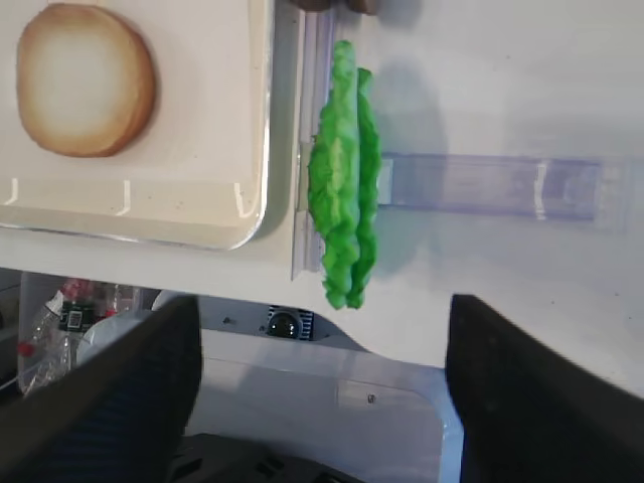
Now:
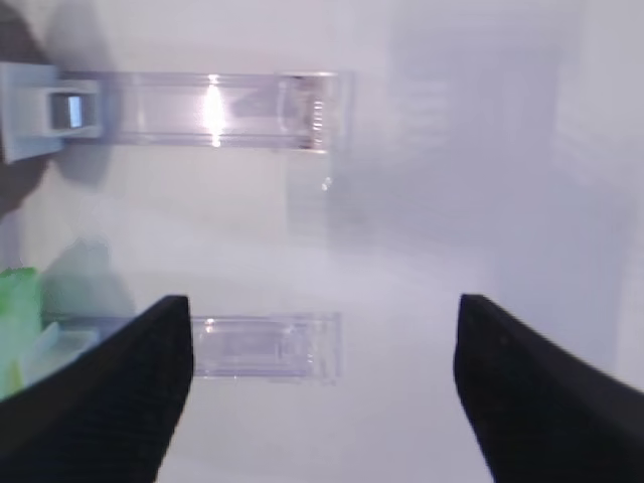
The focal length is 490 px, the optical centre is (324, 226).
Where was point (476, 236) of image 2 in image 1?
out of view
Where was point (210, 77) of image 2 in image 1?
out of view
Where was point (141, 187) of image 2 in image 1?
[439, 26]
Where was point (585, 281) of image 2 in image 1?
out of view
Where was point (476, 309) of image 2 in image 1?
on the gripper
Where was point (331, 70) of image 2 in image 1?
out of view
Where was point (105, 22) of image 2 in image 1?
out of view
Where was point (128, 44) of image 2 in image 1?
out of view
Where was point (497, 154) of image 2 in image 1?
out of view
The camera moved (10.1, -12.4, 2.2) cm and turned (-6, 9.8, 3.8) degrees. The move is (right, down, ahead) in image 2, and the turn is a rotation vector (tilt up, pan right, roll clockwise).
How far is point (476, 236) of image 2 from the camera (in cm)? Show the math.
Match in image 1: out of view, so can't triangulate
Depth ≈ 24.7 cm
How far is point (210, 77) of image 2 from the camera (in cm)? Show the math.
Match in image 1: out of view, so can't triangulate
Depth ≈ 23.2 cm
